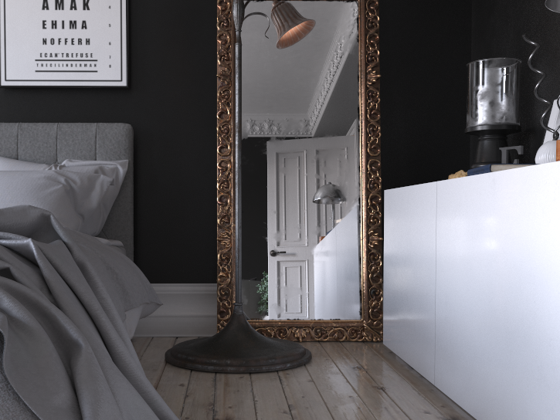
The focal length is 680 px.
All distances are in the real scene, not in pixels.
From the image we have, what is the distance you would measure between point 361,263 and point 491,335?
1.88 metres

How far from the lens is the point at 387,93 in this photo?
14.1 ft

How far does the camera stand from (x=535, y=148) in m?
3.45

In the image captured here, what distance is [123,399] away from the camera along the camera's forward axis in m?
1.65

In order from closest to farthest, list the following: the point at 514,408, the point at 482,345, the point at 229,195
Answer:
the point at 514,408, the point at 482,345, the point at 229,195

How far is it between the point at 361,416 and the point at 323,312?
155 cm

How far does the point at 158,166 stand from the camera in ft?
13.8

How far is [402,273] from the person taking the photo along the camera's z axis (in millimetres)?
3370

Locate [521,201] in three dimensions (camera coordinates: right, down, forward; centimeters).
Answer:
(70, -2, 204)

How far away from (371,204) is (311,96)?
74 cm

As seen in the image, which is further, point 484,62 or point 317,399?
point 484,62

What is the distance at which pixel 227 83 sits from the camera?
13.5ft

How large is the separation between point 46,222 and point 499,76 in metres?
2.34

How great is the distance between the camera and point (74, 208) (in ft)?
11.8

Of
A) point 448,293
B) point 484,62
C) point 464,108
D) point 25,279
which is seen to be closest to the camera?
point 25,279

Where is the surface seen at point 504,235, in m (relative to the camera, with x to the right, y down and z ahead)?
(0.69, 0.08, 2.16)

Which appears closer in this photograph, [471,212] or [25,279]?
[25,279]

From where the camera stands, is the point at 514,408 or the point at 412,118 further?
the point at 412,118

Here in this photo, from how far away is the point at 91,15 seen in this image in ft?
13.5

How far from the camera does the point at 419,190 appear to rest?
3.09 m

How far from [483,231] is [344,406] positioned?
2.89ft

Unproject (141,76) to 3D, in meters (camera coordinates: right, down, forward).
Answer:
(-0.85, -0.82, 4.19)

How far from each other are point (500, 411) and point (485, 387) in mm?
135
